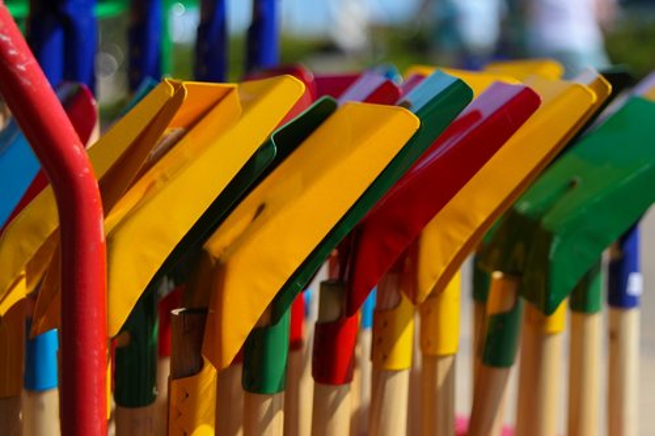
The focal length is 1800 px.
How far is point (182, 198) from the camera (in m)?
1.03
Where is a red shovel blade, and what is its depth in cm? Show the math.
Location: (435, 182)
Opposite edges: (346, 308), (519, 85)
Span in pixels = √((519 - 346)² + (308 - 85)²) = 282 px
Physical span ≈ 17.7 cm
Distance from the camera = focal length × physical span / span in pixels = 1800 × 17.7 / 282 = 113.0 cm
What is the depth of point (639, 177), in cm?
122.3
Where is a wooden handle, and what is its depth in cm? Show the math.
Location: (584, 375)
Opposite edges: (583, 435), (586, 313)
Span in pixels = √((586 - 583)² + (435 - 313)²) = 122 px
Physical span ≈ 9.2 cm
Distance from the camera = focal length × physical span / span in pixels = 1800 × 9.2 / 122 = 135.7 cm
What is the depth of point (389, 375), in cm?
116.8
